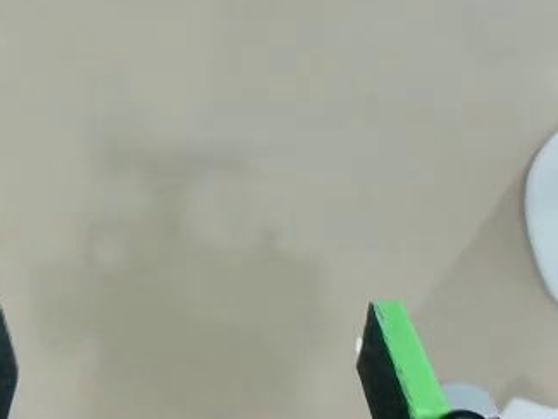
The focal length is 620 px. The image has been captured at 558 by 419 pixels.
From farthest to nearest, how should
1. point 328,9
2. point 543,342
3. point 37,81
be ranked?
1. point 543,342
2. point 328,9
3. point 37,81

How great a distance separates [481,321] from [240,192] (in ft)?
0.557

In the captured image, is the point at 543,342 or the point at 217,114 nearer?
the point at 217,114

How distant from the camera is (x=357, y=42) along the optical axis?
0.358 metres

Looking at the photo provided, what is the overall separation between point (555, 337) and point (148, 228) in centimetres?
26.9

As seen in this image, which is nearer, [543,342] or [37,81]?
[37,81]

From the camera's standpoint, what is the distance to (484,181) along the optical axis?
373mm

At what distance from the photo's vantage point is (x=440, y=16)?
366mm

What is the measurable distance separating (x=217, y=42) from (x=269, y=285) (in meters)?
0.141

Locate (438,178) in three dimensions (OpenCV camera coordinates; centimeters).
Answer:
(9.6, -1.8, 36.8)

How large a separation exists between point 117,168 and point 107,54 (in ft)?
0.213

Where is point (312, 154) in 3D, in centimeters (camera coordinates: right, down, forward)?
(1.9, -3.1, 35.6)

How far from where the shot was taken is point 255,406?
0.354 m

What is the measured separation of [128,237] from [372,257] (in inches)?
5.52

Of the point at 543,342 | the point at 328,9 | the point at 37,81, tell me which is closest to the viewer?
the point at 37,81

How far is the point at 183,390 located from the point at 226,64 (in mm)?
187

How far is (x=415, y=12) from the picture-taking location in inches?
14.32

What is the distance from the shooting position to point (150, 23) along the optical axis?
0.340 metres

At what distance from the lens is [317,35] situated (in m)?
0.355

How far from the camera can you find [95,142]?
33.7 cm

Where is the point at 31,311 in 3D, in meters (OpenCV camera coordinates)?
(-0.139, 0.059, 0.334)

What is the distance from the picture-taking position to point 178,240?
345mm

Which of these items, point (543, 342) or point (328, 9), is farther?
point (543, 342)
